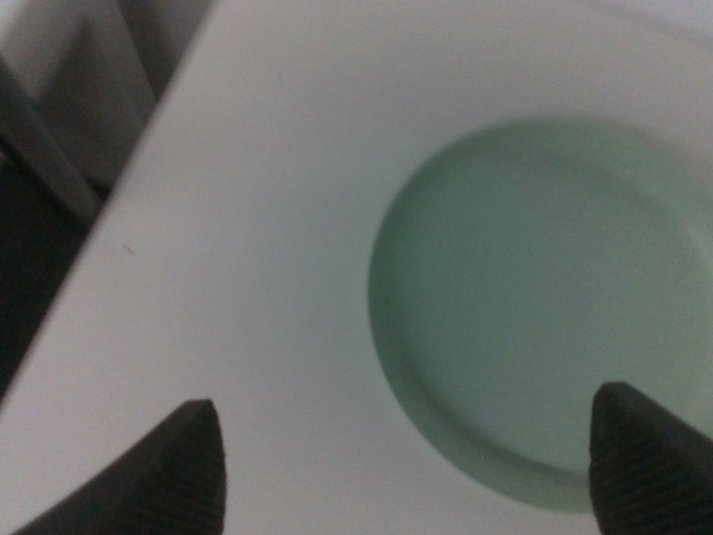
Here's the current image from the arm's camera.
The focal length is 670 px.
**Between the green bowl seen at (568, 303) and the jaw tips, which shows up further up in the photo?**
the green bowl seen at (568, 303)

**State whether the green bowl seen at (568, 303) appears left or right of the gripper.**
right

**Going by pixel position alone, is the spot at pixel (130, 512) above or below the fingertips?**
below

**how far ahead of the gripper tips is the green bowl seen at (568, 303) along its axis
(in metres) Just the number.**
0.203

